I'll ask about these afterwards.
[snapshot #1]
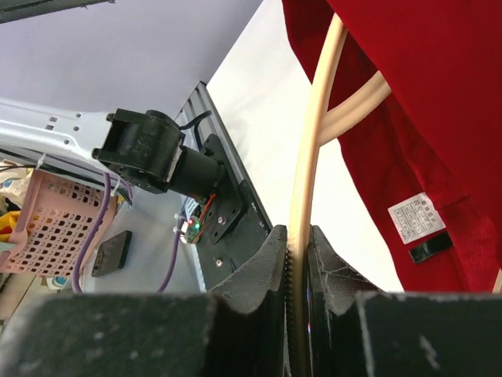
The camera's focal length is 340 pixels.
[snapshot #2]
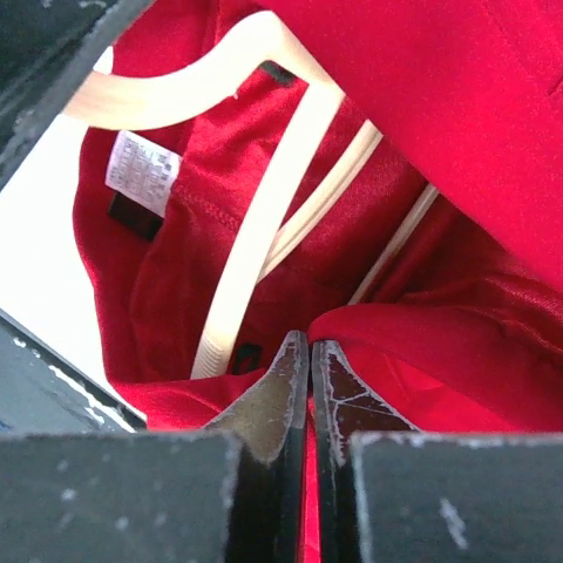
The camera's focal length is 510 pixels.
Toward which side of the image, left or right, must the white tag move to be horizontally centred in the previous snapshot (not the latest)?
left

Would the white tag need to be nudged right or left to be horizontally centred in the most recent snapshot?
right

